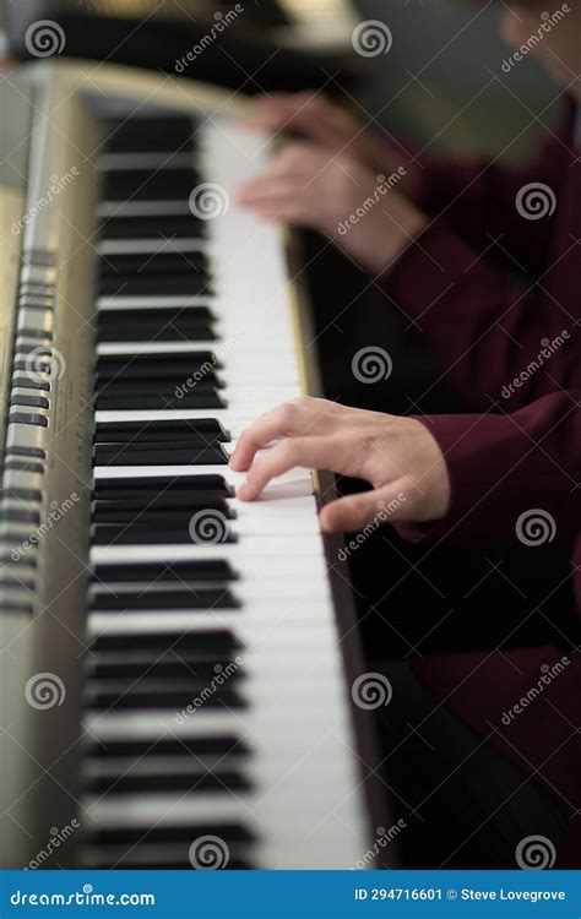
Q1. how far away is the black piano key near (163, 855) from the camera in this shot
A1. 98.8 centimeters

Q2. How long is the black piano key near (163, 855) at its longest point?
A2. 9.2 centimeters

